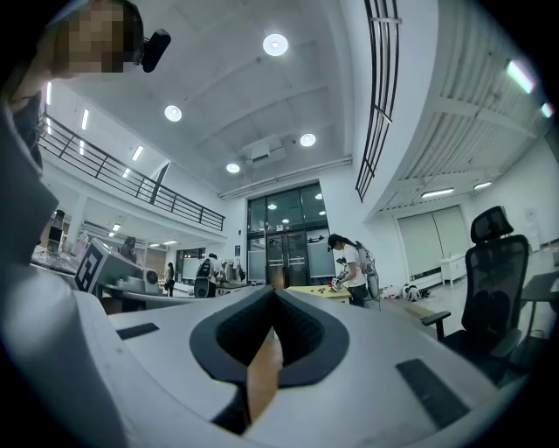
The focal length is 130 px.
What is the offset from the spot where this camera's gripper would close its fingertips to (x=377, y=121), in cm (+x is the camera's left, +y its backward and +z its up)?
(-189.0, -160.1, 192.6)

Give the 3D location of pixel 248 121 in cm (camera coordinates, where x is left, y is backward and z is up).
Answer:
(90.3, -375.0, 340.6)

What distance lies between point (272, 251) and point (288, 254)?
0.710 meters

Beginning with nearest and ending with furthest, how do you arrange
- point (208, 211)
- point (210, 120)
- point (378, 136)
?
point (378, 136) → point (210, 120) → point (208, 211)

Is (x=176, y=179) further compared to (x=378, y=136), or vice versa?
(x=176, y=179)

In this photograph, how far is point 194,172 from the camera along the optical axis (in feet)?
16.497

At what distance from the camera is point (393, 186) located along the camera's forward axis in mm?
1947

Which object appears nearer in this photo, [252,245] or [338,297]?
[338,297]

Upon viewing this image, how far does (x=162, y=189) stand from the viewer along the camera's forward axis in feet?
12.363

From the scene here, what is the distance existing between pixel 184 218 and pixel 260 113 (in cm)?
446.9

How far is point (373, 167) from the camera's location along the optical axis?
8.319 feet

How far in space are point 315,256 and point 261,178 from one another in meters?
4.098

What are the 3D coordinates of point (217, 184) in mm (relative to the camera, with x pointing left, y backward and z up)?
(2852, -6123, 1918)

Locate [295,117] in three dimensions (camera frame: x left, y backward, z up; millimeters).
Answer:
(-662, -3647, 3450)

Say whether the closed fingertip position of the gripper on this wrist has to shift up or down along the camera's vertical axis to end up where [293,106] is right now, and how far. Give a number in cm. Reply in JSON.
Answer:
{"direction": "up", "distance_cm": 365.2}

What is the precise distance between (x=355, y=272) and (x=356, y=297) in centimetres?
30.9

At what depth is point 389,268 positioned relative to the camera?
120.46 inches

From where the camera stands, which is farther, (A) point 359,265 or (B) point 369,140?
(B) point 369,140

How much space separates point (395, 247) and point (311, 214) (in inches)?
119.70

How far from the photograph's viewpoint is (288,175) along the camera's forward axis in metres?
5.157

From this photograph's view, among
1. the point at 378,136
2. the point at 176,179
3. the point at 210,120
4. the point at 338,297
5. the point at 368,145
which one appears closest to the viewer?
the point at 338,297

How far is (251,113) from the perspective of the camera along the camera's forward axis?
350.0 centimetres

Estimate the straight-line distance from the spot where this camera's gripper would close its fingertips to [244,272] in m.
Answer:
5.490

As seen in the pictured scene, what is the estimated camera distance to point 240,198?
6261 mm

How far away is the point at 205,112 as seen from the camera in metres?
3.220

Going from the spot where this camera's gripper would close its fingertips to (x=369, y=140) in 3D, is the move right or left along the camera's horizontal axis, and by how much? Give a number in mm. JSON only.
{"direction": "right", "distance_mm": 2099}

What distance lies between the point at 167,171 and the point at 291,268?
233.76 inches
